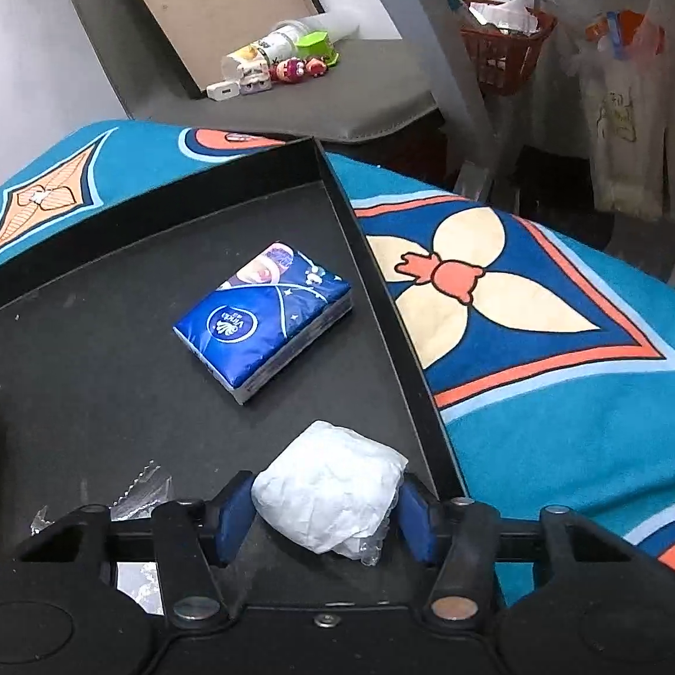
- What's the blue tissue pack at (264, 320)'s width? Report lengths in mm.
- around 68 mm
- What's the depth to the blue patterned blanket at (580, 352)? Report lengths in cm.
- around 17.8 cm
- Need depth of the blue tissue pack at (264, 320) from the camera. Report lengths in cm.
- around 18.5 cm
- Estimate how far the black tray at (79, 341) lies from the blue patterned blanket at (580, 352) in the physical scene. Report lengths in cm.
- around 27.0 cm
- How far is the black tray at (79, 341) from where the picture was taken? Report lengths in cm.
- around 23.3 cm
